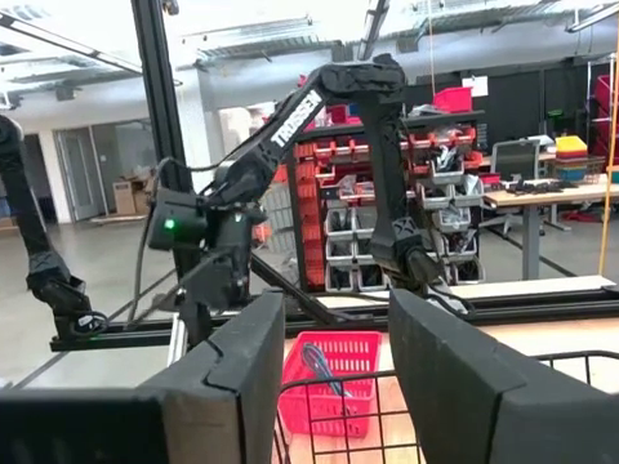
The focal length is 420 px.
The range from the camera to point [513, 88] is 466.9 cm.
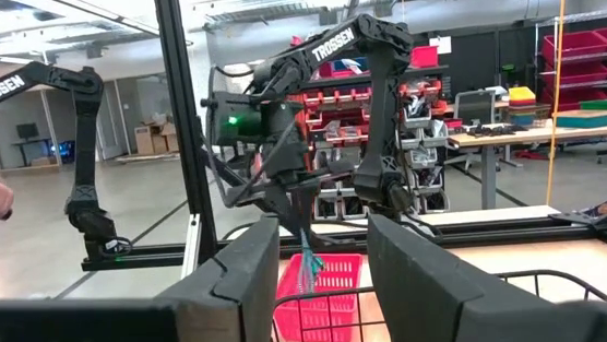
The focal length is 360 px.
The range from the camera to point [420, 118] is 211.2 cm.
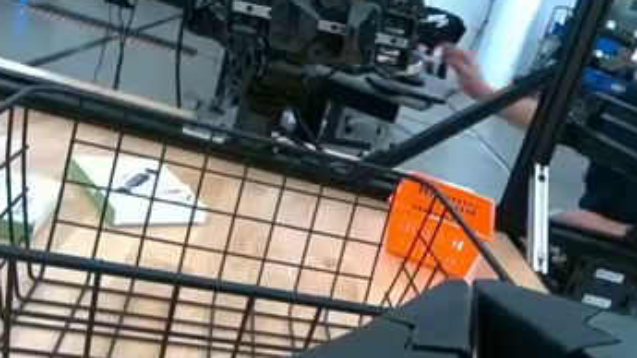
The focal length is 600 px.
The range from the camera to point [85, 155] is 65.6 cm.
